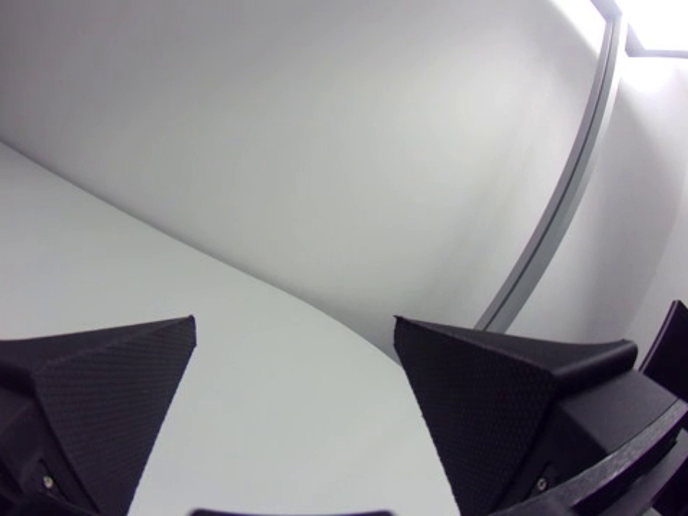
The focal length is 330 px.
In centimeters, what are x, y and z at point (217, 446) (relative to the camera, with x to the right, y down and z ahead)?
(-13.7, 21.9, 30.9)

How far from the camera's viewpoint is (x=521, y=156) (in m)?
0.786

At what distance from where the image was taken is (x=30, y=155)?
1.815 feet

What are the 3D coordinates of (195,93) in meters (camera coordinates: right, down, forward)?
(-0.322, -0.367, 0.606)

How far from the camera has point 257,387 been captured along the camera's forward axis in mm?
443

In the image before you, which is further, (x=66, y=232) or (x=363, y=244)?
(x=363, y=244)

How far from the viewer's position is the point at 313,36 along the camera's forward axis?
1.972 ft

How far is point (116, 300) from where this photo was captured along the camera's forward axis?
0.408 metres

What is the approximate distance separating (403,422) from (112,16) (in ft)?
3.673

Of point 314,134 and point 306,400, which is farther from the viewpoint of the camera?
point 314,134

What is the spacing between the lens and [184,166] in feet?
2.176

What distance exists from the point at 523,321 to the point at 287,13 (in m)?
1.139

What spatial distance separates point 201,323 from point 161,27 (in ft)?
2.188

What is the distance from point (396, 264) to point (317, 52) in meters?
0.551

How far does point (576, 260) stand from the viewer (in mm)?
948

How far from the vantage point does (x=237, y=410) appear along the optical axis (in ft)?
1.242

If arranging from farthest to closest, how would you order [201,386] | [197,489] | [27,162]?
[27,162]
[201,386]
[197,489]

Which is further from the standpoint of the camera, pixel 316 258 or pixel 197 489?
pixel 316 258

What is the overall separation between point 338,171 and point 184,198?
0.370 m

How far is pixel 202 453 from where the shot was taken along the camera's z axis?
288mm

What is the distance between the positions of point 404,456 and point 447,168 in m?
0.642

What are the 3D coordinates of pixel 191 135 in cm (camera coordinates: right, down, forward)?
(-33.9, -27.7, 64.0)

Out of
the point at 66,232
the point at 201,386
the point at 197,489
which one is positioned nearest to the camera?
the point at 197,489
